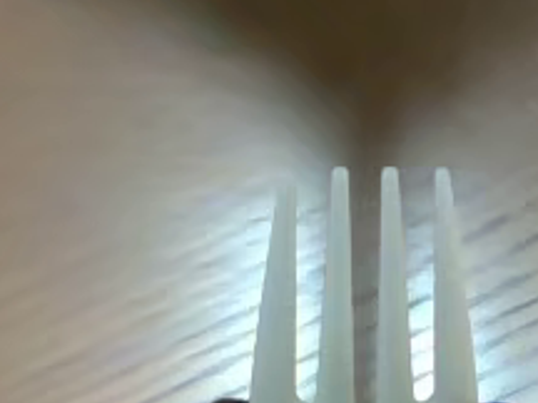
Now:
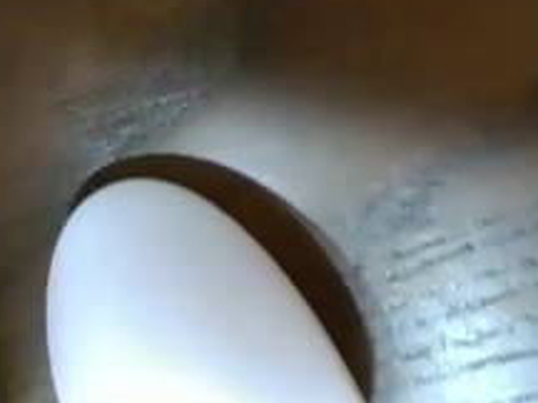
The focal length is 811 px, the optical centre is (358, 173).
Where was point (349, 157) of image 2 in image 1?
out of view
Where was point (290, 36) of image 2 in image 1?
out of view
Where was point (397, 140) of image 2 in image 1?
out of view
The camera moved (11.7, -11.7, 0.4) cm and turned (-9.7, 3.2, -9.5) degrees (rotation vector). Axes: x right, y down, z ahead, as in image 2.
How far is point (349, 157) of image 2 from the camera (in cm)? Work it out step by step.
Same point in image 1: out of view, so can't triangulate
Depth ≈ 8.0 cm
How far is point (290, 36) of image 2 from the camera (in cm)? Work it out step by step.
Same point in image 1: out of view, so can't triangulate
Depth ≈ 7.4 cm
